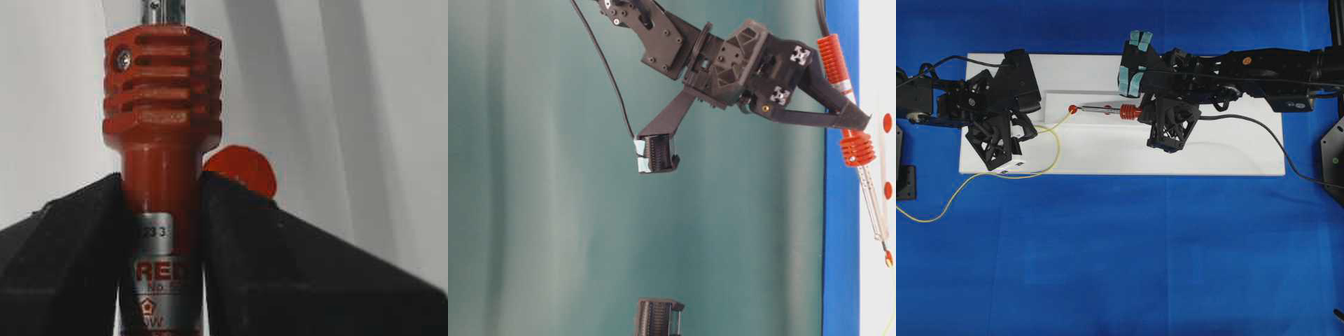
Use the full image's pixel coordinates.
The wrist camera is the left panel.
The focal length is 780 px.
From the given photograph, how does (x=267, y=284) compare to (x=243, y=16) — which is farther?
(x=243, y=16)

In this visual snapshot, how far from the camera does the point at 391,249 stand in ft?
0.737

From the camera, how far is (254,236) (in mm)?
108

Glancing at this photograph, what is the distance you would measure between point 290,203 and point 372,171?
34 millimetres

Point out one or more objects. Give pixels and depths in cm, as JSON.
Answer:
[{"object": "soldering iron", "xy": [161, 105], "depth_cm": 14.9}]

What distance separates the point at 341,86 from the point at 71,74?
7.7 centimetres

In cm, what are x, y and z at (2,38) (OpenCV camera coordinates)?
(-6.4, -3.7, 22.2)

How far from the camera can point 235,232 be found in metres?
0.110

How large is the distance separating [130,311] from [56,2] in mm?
111

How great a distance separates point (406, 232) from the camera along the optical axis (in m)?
0.225

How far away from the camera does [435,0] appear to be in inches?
8.75

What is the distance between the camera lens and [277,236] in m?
0.108

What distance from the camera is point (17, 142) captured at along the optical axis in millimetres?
223

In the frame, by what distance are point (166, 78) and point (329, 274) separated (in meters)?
0.069

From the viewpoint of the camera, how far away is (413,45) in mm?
223

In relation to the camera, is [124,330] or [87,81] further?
[87,81]

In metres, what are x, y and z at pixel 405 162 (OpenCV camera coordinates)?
(0.051, -0.002, 0.224)

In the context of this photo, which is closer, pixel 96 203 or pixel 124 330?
pixel 96 203
